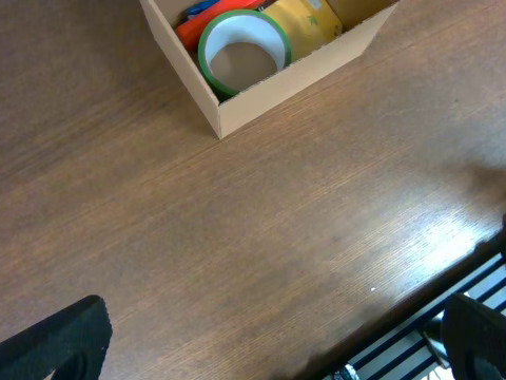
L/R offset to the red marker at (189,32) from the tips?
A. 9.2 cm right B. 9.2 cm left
B. 9.2 cm left

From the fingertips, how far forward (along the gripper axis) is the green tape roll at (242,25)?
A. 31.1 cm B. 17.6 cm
A. 31.1 cm

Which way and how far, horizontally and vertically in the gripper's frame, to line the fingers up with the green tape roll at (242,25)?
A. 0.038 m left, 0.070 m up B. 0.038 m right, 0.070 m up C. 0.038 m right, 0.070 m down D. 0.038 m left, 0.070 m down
A. 0.038 m left, 0.070 m up

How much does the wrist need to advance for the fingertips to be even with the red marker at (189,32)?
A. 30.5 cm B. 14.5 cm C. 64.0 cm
A. 30.5 cm

